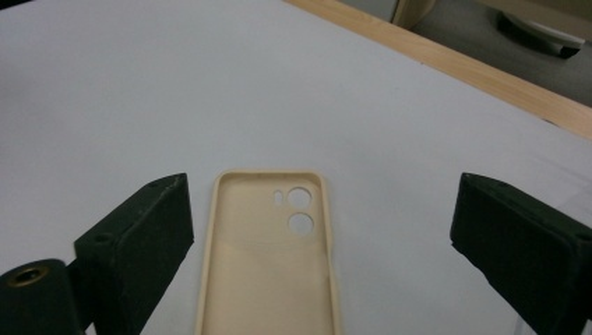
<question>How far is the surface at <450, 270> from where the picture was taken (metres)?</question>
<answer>Approximately 0.201 metres.</answer>
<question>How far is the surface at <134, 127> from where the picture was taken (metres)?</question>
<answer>Approximately 0.253 metres.</answer>
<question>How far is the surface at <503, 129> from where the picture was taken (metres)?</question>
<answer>Approximately 0.290 metres.</answer>
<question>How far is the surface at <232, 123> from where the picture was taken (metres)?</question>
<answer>Approximately 0.265 metres.</answer>
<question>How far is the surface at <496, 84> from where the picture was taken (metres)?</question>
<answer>Approximately 0.365 metres.</answer>
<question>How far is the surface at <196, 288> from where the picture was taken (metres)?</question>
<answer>Approximately 0.181 metres.</answer>
